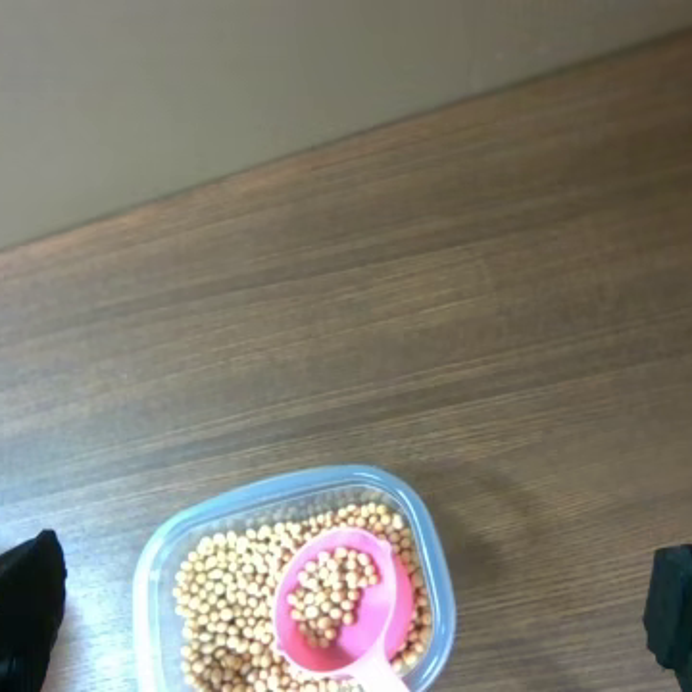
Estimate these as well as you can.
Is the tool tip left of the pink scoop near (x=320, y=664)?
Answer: No.
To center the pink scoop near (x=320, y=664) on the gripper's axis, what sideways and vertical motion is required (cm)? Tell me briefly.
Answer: You'd move 2.5 centimetres to the left and 21.1 centimetres down.
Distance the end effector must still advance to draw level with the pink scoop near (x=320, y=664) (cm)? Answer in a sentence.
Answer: Along where the gripper points, the separation between its tips and the pink scoop near (x=320, y=664) is 15.0 centimetres.
